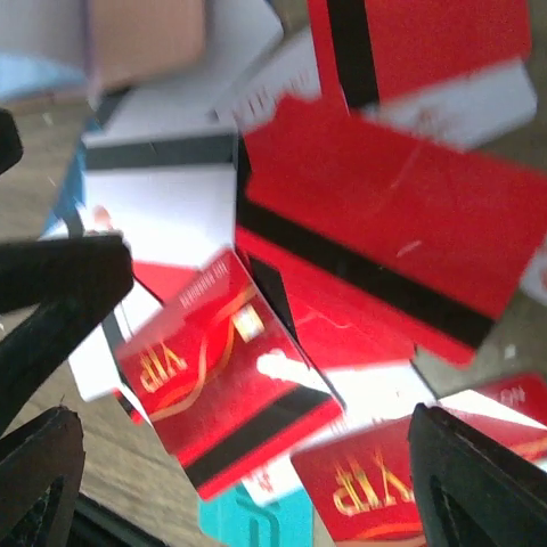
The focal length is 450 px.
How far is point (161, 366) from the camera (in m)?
0.192
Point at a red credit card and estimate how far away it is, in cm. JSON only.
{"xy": [229, 392], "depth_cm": 17.2}
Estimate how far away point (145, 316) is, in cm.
19.4
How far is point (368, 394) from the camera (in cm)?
14.0
